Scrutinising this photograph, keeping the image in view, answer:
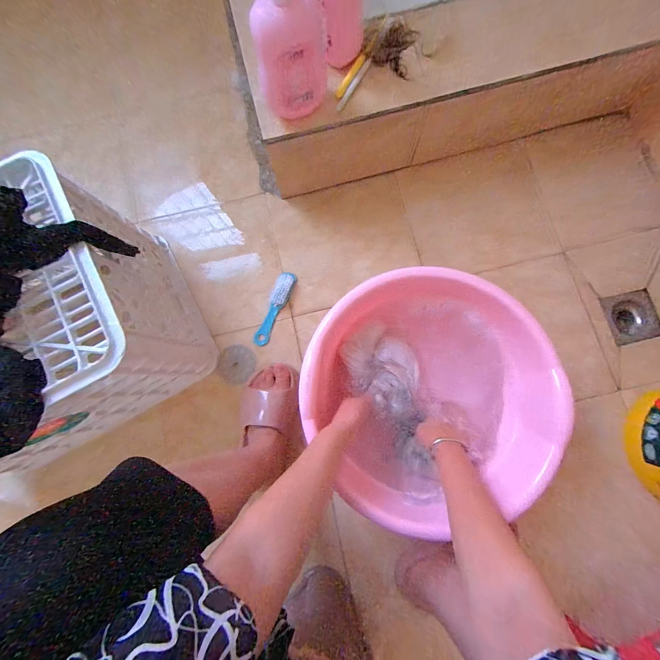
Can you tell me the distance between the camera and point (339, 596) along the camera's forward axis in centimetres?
51.7

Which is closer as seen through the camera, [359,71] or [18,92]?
[359,71]

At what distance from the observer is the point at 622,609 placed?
1.663 feet

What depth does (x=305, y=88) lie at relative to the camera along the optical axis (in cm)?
44.9

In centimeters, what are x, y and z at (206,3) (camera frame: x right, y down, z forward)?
(-30.5, -80.5, 69.2)

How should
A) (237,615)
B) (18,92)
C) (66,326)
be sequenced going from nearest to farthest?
(237,615), (66,326), (18,92)

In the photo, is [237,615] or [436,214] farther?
[436,214]

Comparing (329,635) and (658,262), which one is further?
(658,262)

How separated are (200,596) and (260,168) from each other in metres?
0.725

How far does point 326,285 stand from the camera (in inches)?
24.47

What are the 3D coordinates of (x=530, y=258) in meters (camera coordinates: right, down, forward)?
(0.434, -0.155, 0.607)

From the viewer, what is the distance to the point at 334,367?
0.470 meters

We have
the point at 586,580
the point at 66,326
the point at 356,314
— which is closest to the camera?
the point at 66,326

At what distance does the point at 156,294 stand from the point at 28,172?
21.9cm

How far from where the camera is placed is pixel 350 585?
1.723 ft

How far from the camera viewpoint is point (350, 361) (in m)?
0.488

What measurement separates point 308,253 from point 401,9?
452 mm

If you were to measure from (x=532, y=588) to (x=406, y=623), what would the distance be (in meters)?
0.356

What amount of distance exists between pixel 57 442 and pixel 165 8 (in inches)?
37.77

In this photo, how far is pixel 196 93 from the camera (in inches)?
27.71

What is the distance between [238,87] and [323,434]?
0.769 metres

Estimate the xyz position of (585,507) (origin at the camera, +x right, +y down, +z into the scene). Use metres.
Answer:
(0.503, 0.349, 0.552)

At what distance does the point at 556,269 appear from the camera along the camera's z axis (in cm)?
59.8
